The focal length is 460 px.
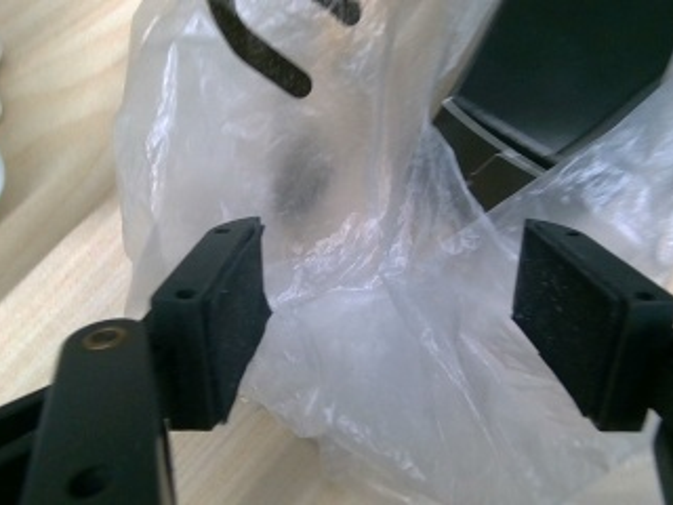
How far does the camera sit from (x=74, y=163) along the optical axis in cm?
14.9

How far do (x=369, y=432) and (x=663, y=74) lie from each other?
13.0cm

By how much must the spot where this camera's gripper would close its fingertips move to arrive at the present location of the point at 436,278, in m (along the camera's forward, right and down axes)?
(0.032, 0.016, 0.002)

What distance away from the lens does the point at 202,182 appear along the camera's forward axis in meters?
0.140

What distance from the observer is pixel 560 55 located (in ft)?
0.375

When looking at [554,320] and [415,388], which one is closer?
[554,320]

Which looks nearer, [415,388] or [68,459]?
[68,459]

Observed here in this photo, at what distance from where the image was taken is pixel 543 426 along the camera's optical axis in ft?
0.476

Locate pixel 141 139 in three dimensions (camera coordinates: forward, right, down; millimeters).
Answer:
(148, -62, -36)

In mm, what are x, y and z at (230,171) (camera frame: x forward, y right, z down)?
(142, -33, -25)

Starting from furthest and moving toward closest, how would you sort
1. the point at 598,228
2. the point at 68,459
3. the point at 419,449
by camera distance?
the point at 598,228
the point at 419,449
the point at 68,459

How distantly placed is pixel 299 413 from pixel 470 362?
0.180 feet

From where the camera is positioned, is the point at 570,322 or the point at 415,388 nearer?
the point at 570,322

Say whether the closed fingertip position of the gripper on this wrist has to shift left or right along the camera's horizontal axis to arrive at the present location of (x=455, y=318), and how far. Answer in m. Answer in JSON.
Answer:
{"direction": "right", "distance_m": 0.021}

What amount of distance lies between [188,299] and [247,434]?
8.1 centimetres

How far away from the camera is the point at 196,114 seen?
0.474ft

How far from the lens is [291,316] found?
14.1 centimetres

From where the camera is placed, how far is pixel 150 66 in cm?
15.5

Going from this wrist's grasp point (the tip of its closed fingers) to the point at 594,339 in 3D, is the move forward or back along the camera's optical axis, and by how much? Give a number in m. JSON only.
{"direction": "back", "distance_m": 0.037}

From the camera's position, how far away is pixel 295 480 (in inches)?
5.41

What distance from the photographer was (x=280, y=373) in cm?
13.8

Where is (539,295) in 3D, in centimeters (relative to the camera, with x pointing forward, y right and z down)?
(9.2, 4.2, 0.9)

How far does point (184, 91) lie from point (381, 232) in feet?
0.252

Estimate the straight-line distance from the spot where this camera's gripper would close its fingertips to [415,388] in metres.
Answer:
0.042

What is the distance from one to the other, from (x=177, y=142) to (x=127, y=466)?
0.112 m

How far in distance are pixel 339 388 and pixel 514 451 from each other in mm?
60

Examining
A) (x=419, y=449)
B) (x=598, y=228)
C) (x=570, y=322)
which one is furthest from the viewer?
(x=598, y=228)
